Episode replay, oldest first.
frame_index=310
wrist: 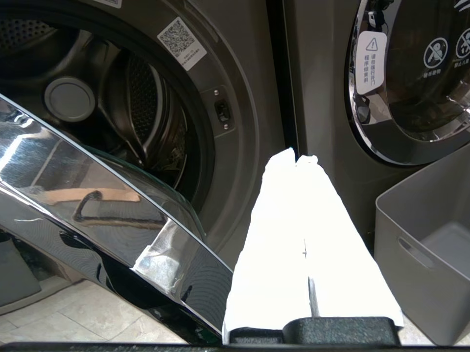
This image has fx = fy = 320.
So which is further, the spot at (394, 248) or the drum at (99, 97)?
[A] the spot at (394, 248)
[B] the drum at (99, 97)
[B]
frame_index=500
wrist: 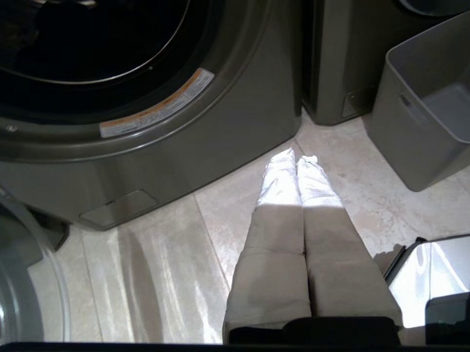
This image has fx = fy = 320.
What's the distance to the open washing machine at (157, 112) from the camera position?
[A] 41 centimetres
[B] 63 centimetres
[B]
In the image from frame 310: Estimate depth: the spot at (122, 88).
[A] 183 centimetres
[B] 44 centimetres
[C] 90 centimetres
[C]
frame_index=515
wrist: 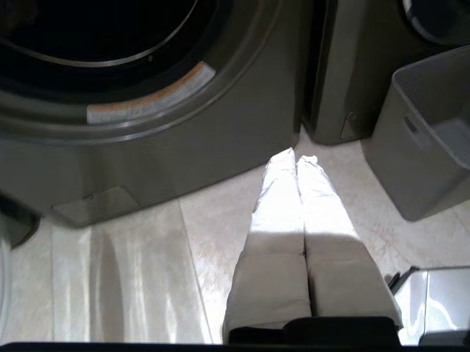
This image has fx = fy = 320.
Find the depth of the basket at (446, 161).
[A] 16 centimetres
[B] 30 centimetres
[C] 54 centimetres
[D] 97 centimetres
[C]
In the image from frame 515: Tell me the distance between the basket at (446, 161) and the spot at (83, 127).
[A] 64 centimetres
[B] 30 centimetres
[A]
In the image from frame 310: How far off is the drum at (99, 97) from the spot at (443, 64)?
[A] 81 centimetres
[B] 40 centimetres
[A]
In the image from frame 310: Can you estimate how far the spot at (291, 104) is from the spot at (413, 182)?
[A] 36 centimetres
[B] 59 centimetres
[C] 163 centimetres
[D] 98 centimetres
[A]
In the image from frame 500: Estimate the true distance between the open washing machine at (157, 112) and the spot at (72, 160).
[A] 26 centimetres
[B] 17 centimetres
[B]
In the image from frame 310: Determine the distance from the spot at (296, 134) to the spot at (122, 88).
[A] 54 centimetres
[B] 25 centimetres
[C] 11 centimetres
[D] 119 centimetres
[A]
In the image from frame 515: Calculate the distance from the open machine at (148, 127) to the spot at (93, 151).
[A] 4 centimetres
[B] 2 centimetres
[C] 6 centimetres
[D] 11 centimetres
[D]
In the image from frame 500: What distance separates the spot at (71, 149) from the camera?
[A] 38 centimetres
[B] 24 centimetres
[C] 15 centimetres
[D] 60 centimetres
[D]
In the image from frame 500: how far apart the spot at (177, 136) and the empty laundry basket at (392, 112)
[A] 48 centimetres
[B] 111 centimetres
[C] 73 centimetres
[A]
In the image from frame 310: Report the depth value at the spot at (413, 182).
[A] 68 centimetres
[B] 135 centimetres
[A]
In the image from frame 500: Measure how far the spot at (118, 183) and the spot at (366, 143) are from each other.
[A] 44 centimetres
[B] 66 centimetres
[B]
